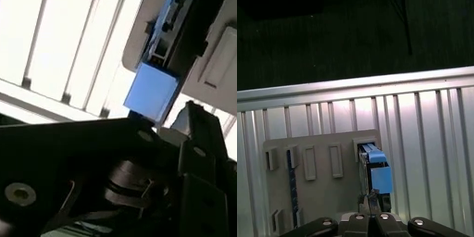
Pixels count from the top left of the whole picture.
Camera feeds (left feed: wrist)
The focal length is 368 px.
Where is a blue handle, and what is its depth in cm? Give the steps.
Position in the image: (151, 90)
Opposite edges: (132, 83), (169, 101)
Apparent size = sqrt((169 - 132)**2 + (101 - 83)**2) = 41 px
Real size ~ 2.1 cm
Distance = focal length * real size / apparent size = 368 * 2.1 / 41 = 18.8 cm
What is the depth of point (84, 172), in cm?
10.0
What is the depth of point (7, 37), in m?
0.33
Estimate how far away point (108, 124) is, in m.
0.11
